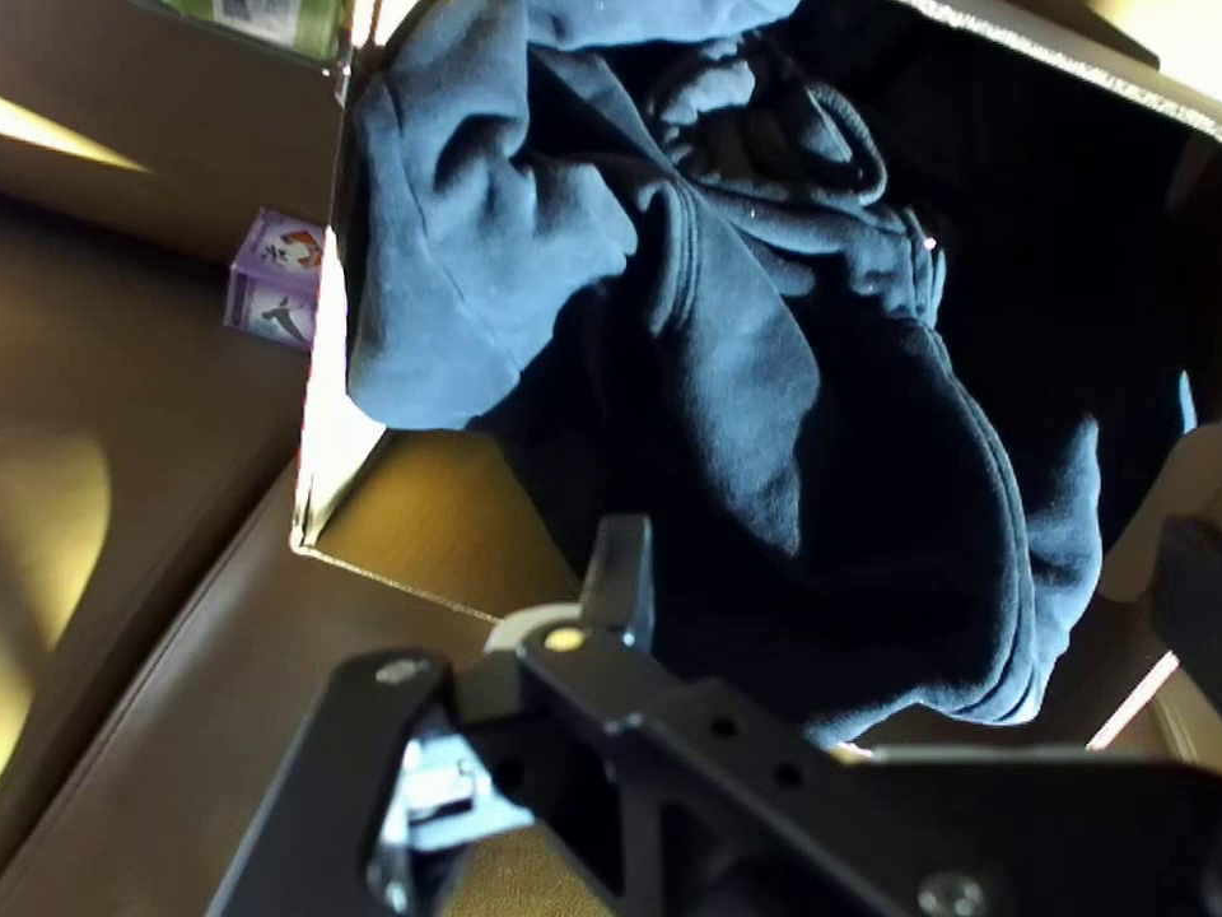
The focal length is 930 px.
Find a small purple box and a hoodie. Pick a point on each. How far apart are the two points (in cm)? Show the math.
Small purple box: at (276, 280), depth: about 60.3 cm
Hoodie: at (741, 371), depth: about 36.0 cm
Offset in the image plane: about 30.9 cm
Depth offset = 60.3 - 36.0 = 24.3 cm
Distance = sqrt(offset in the image plane^2 + depth offset^2) = sqrt(30.9^2 + 24.3^2) = 39.3 cm
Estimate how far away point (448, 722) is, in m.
0.104
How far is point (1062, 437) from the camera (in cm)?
39.7
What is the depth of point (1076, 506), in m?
0.393
